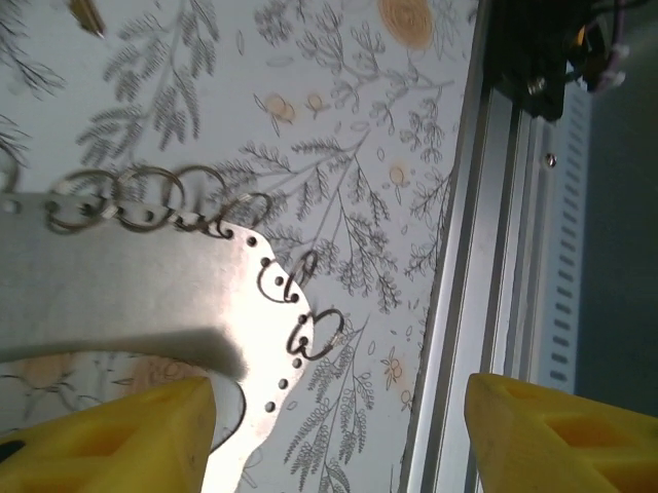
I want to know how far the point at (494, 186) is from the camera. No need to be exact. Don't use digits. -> Twenty-four centimetres.
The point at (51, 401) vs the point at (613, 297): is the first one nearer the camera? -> Yes.
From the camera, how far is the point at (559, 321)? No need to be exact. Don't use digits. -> Twenty-six centimetres.
